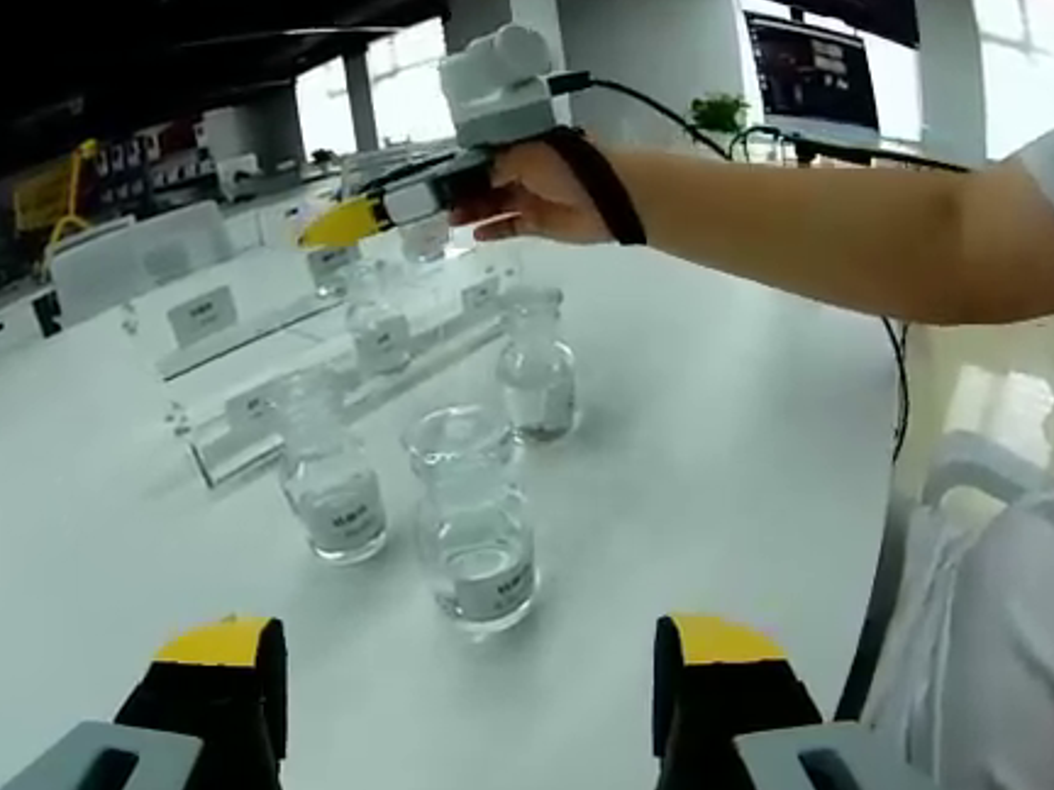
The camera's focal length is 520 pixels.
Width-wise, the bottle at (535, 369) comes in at 4.4 cm.
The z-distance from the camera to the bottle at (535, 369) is 29.4 cm.
